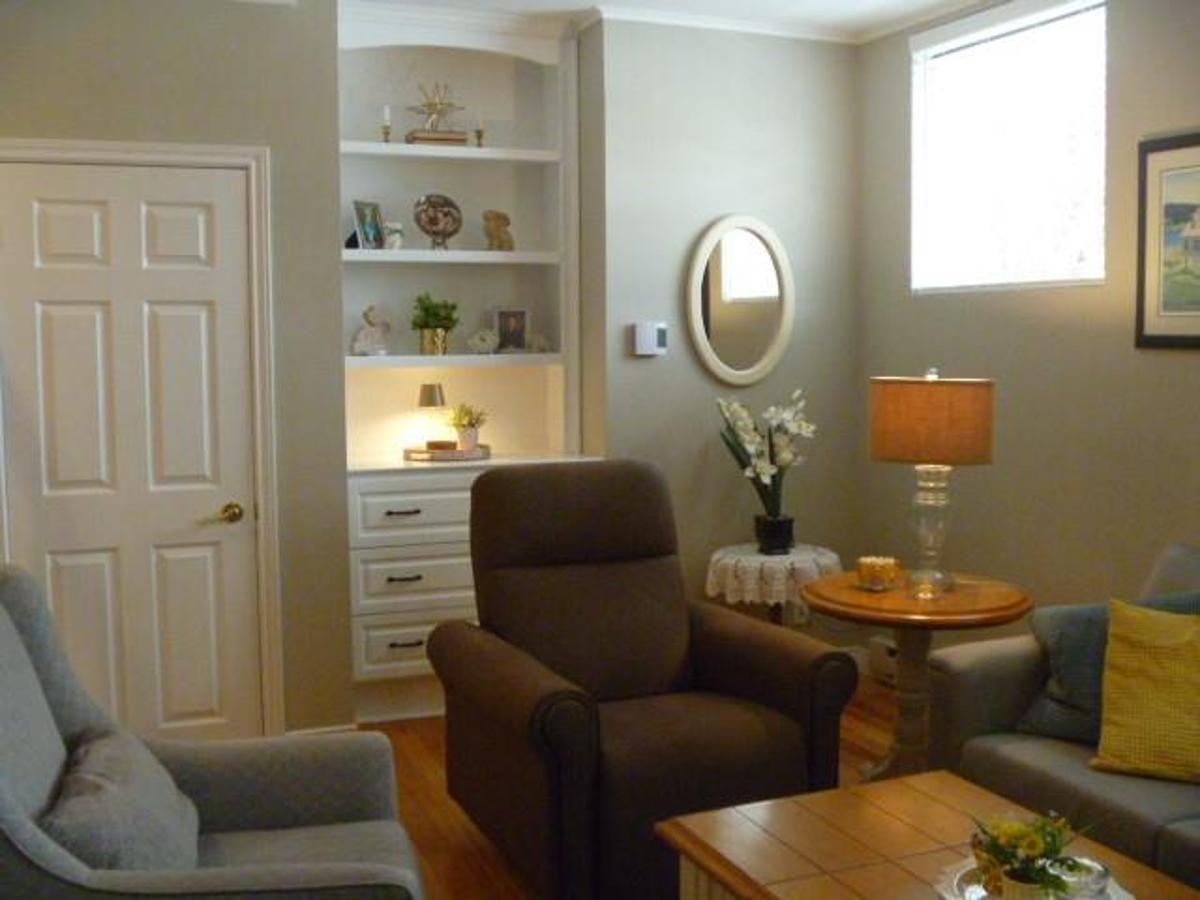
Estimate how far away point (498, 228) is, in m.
4.847
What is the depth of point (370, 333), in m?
4.679
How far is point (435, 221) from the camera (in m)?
4.710
